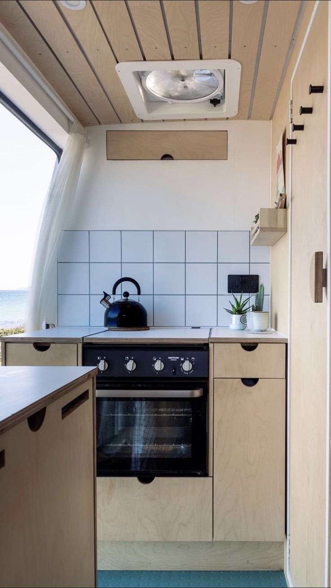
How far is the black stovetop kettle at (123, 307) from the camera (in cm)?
199.2
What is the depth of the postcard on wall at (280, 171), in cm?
180.6
